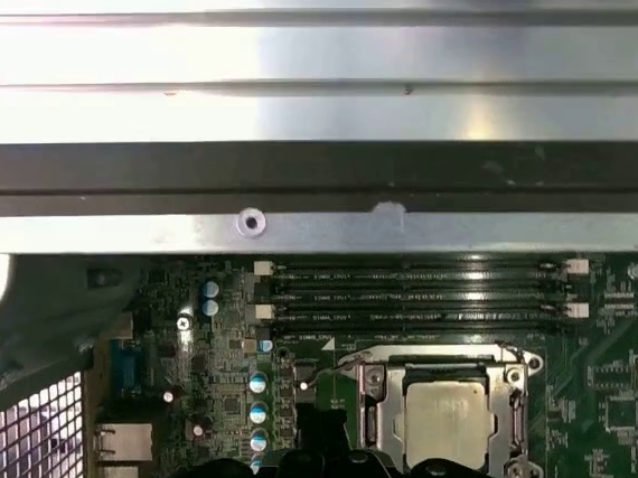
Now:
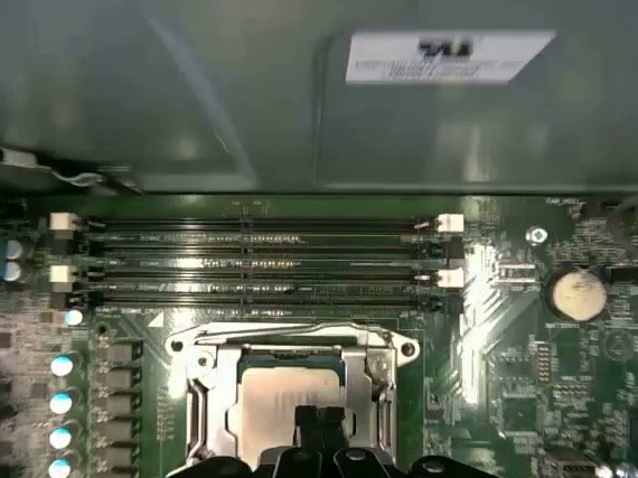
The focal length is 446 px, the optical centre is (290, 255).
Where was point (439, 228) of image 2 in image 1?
[567, 270]
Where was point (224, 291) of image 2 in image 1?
[385, 320]
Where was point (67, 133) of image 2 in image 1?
hidden
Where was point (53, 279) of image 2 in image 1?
[258, 316]
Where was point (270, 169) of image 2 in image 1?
hidden
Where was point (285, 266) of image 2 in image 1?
[436, 299]
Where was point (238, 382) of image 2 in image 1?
[404, 394]
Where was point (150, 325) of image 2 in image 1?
[323, 348]
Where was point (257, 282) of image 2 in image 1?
[413, 312]
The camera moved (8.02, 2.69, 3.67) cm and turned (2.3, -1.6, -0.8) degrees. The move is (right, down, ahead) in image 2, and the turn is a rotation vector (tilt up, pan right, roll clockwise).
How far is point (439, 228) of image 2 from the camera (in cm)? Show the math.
Same point in image 1: (567, 270)
Lens distortion: small
With the camera's turn undone = (567, 270) rotated by (-2.3, 1.6, 0.8) degrees = (585, 292)
Disparity in x = 585 − 439 = 146 px
Pixels from centre = 585 − 290 = 295 px
Depth = (focal length × move right − pixels from centre × move ahead) ÷ disparity = (446 × 8.02 − 295 × 3.67) ÷ 146 = (3576.92 − 1082.65) ÷ 146 = 2494.27 ÷ 146 = 17.1 cm
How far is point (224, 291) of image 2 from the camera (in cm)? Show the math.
Same point in image 1: (385, 320)
Lens distortion: small
With the camera's turn undone = (385, 320) rotated by (-2.3, 1.6, 0.8) degrees = (398, 340)
Disparity in x = 398 − 224 = 174 px
Pixels from centre = 398 − 290 = 108 px
Depth = (focal length × move right − pixels from centre × move ahead) ÷ disparity = (446 × 8.02 − 108 × 3.67) ÷ 174 = (3576.92 − 396.36) ÷ 174 = 3180.56 ÷ 174 = 18.3 cm
